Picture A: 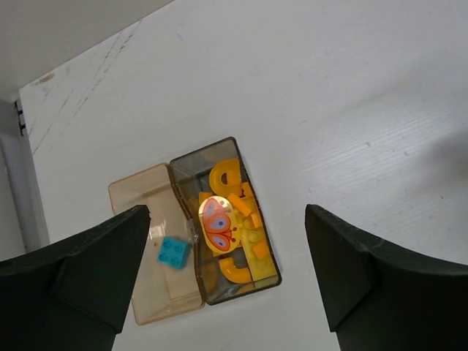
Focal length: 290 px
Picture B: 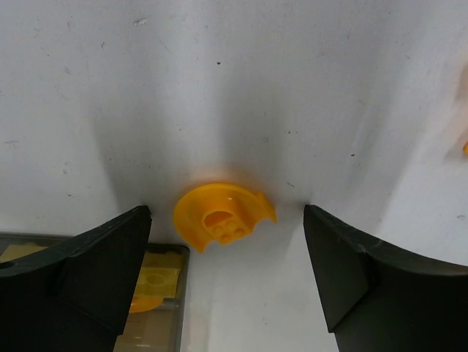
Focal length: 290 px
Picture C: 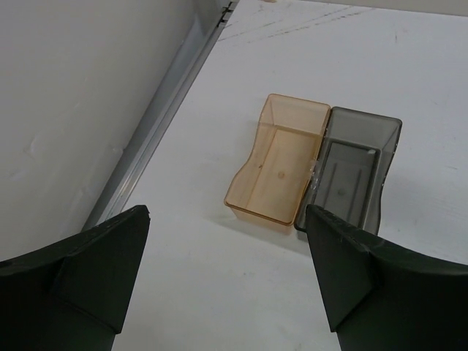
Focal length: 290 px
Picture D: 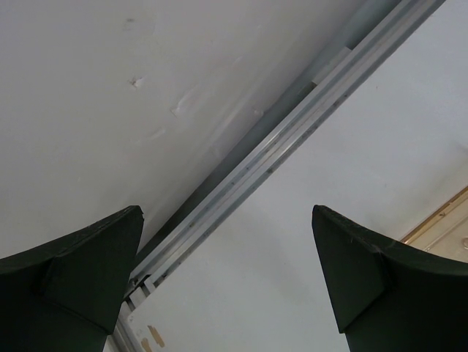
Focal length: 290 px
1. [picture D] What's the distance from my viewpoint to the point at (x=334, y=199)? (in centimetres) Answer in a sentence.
The point at (x=334, y=199) lies at roughly 32.2 centimeters from the camera.
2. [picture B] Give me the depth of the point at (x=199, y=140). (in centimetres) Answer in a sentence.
The distance from the camera to the point at (x=199, y=140) comes out to 12.3 centimeters.
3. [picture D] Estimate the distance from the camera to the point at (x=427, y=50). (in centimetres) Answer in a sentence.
The range from the camera to the point at (x=427, y=50) is 33.0 centimeters.
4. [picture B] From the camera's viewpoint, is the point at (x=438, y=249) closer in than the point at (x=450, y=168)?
no
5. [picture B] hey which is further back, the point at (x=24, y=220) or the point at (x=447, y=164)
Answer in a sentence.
Between the point at (x=24, y=220) and the point at (x=447, y=164), the one lying at greater depth is the point at (x=24, y=220).
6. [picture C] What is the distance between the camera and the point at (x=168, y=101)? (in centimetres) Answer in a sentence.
The point at (x=168, y=101) appears at a camera distance of 49.4 centimeters.
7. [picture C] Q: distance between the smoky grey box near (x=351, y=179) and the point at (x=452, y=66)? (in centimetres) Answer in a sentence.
The distance separating the smoky grey box near (x=351, y=179) and the point at (x=452, y=66) is roughly 23.7 centimeters.
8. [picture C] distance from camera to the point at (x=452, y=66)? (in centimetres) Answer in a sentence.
The distance from the camera to the point at (x=452, y=66) is 41.3 centimeters.
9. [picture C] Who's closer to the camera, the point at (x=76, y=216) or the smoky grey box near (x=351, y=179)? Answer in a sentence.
In the depth comparison of the point at (x=76, y=216) and the smoky grey box near (x=351, y=179), the closer one is the smoky grey box near (x=351, y=179).
